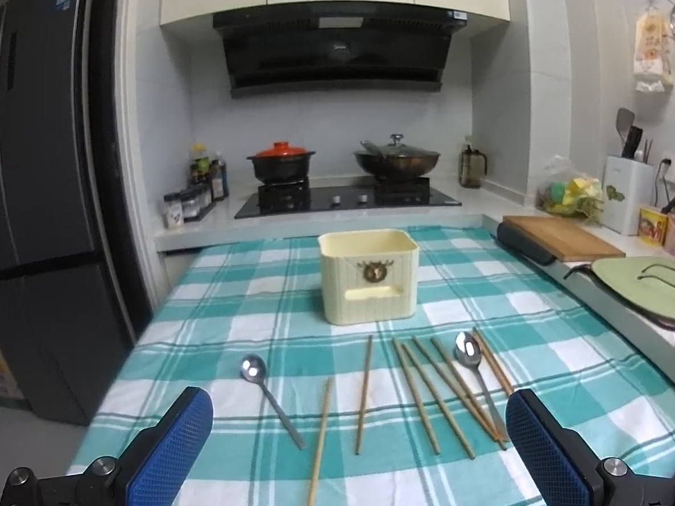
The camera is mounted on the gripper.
The camera sees the cream ribbed plastic utensil box @ (367, 267) at a depth of 54.0 centimeters.
The camera sees the small steel spoon @ (253, 370) at a depth of 45.3 centimeters.
From the image, the width of the cream ribbed plastic utensil box @ (367, 267) is estimated at 15.2 centimeters.
Between the cream ribbed plastic utensil box @ (367, 267) and the small steel spoon @ (253, 370), the distance is 22.9 centimeters.
